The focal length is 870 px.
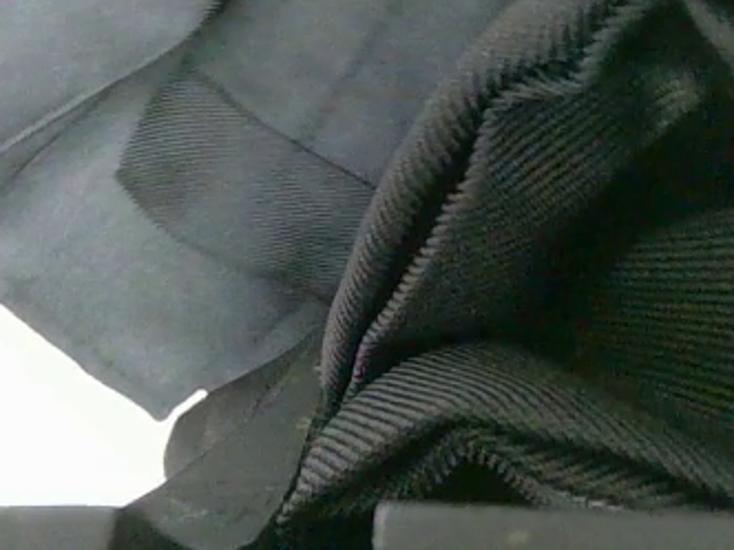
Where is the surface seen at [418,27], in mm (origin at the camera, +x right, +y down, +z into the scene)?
(11, -52, 181)

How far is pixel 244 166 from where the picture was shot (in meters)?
0.194

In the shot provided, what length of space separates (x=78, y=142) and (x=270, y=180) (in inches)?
1.93

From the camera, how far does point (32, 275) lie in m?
0.220

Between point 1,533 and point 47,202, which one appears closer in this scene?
point 1,533

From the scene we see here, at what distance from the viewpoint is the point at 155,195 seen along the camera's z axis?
0.200m

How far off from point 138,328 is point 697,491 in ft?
0.543

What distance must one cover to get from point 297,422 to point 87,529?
61 millimetres

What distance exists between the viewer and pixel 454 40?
0.179 meters

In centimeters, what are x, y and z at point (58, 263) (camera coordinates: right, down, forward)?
(-7.6, -0.3, 21.8)

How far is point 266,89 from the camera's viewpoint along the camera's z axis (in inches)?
7.52

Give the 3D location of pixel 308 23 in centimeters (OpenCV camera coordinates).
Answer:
(-1.3, -5.4, 18.5)

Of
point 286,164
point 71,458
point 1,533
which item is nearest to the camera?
point 1,533

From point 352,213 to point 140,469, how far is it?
140mm

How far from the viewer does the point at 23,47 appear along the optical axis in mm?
192

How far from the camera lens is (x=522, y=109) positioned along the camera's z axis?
90mm

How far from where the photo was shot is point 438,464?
3.48 inches

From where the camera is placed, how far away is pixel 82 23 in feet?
0.616

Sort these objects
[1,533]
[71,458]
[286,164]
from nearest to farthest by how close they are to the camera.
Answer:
[1,533] < [286,164] < [71,458]

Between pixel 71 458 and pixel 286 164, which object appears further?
pixel 71 458

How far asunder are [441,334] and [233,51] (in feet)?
0.361
